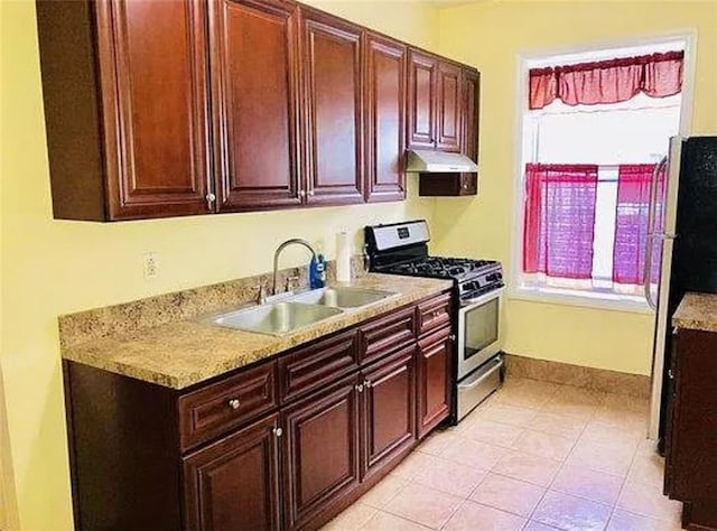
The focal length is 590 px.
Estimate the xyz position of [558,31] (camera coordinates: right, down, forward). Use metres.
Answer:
(1.35, -1.58, 3.97)

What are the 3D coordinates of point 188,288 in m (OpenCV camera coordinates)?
(-0.76, 0.10, 2.62)

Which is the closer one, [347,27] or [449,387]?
[347,27]

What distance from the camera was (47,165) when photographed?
2055 mm

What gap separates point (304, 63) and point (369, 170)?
0.73 metres

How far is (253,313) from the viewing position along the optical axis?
2762 millimetres

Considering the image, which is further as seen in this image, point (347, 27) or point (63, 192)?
point (347, 27)

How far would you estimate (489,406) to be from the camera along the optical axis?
393cm

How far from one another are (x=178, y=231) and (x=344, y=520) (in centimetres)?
149

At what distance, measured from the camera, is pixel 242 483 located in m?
2.09

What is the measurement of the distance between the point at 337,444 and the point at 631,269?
250 centimetres

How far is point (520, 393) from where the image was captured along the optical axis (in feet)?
13.6

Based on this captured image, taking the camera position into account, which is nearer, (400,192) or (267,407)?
(267,407)

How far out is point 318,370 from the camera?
7.99ft

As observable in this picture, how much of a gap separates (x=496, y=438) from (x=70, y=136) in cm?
274

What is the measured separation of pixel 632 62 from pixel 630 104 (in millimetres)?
268

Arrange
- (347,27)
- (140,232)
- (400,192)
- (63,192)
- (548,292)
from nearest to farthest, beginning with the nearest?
(63,192)
(140,232)
(347,27)
(400,192)
(548,292)

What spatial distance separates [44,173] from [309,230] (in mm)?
1519

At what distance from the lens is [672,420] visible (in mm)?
2576

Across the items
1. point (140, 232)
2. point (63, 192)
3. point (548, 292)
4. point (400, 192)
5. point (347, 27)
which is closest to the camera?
point (63, 192)

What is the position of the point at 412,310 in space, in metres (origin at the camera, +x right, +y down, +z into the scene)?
(0.29, 0.24, 3.08)

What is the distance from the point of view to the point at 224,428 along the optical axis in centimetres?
200

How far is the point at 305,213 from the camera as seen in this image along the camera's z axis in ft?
10.7
